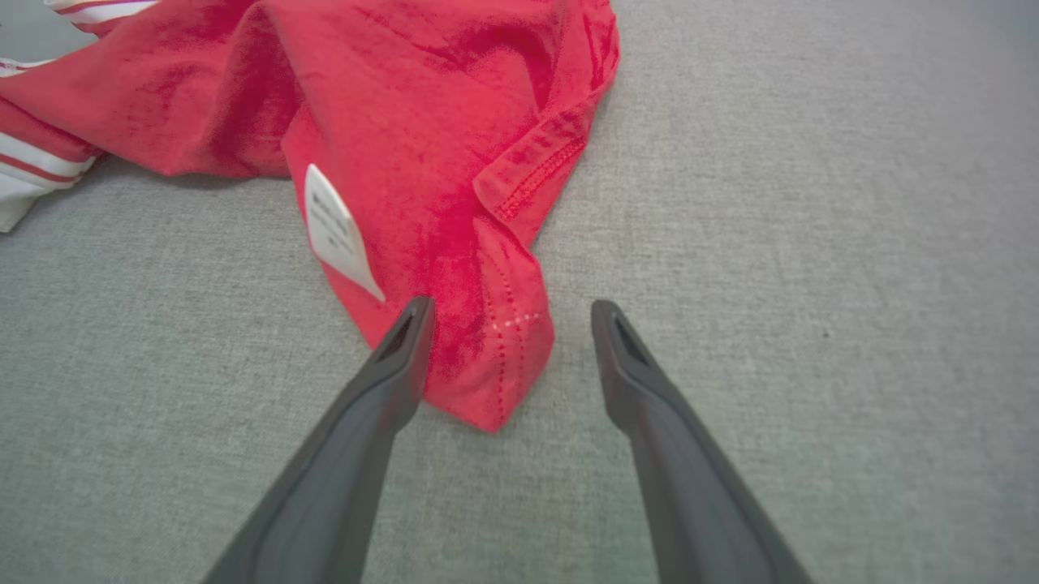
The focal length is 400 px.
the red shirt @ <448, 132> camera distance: 0.13 metres.
